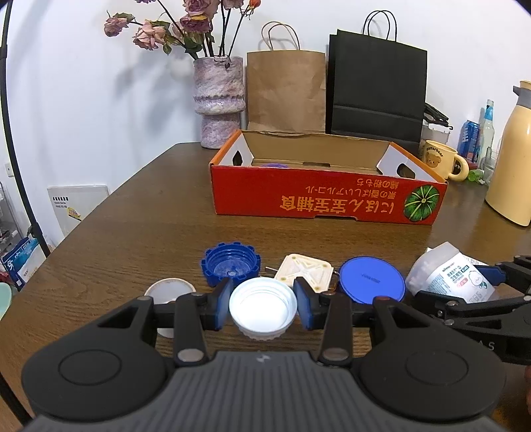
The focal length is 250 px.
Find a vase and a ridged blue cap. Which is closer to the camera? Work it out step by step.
Vase: pixel (219, 100), depth ≈ 54.0 cm
Ridged blue cap: pixel (231, 264), depth ≈ 23.6 cm
Depths: 23.6 < 54.0
Answer: ridged blue cap
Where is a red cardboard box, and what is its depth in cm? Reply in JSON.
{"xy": [329, 196], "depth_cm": 30.5}
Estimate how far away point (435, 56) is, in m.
0.50
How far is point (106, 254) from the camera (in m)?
0.26
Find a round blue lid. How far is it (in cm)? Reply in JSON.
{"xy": [372, 279], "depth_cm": 20.7}
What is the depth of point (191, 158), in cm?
55.3
